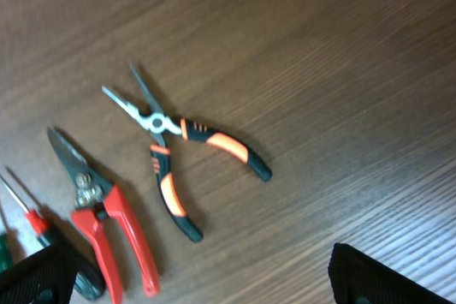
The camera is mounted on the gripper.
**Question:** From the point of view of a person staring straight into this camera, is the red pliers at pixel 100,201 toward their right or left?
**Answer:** right

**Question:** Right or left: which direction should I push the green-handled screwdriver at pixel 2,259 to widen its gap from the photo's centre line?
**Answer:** left

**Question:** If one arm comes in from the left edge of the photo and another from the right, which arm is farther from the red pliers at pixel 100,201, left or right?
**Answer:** right

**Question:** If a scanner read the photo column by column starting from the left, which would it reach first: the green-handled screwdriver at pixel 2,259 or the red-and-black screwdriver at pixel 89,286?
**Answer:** the green-handled screwdriver

